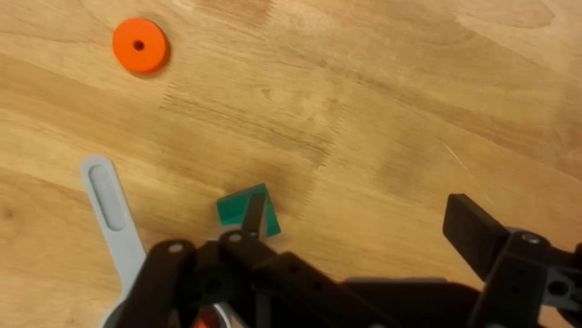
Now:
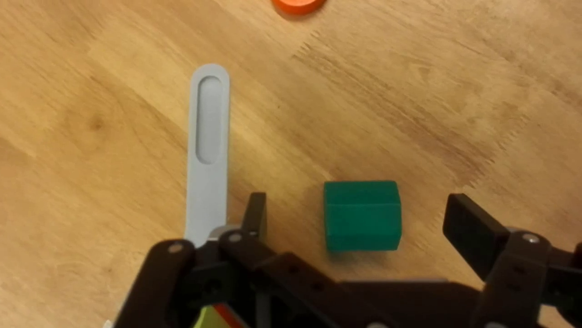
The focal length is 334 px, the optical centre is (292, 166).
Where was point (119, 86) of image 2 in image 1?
[15, 175]
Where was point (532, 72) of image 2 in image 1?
[341, 71]
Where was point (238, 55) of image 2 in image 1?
[112, 119]
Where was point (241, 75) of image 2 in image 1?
[121, 135]
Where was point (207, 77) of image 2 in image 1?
[93, 166]
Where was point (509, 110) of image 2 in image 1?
[333, 104]
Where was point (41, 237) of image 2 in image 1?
out of view
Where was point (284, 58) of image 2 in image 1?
[153, 112]
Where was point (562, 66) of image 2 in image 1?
[359, 61]
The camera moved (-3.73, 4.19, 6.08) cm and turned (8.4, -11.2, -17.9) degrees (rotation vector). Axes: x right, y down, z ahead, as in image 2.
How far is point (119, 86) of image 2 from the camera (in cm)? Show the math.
Match in image 1: (15, 175)
Lens distortion: small
Without the rotation = (15, 175) rotated by (-8.4, 11.2, 17.9) degrees = (113, 154)
Parallax in y = 154 - 86 = 68 px
Pixels from centre = 154 - 166 = -12 px
Depth = (focal length * move down - pixels from centre * move ahead) / parallax = (334 * 4.19 - (-12) * 6.08) / 68 = (1399.46 - (-72.96)) / 68 = 1472.42 / 68 = 21.7 cm
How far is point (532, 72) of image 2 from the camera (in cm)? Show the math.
Match in image 1: (341, 71)
Lens distortion: small
Without the rotation = (341, 71) rotated by (-8.4, 11.2, 17.9) degrees = (428, 148)
Parallax in x = 428 - 532 = -104 px
Pixels from centre = 428 - 292 = 136 px
Depth = (focal length * move right - pixels from centre * move ahead) / parallax = (334 * (-3.73) - 136 * 6.08) / (-104) = (-1245.82 - 826.88) / (-104) = -2072.7 / (-104) = 19.9 cm
